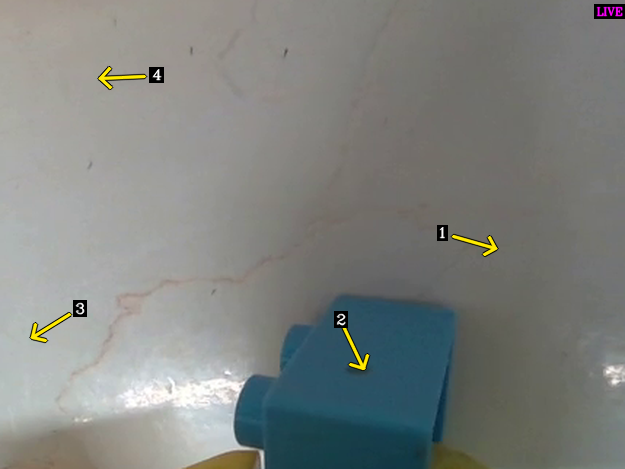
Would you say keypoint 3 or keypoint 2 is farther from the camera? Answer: keypoint 3
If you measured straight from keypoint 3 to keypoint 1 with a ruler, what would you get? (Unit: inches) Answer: 3.3
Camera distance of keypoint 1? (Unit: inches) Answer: 3.3
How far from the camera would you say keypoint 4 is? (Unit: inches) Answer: 3.5
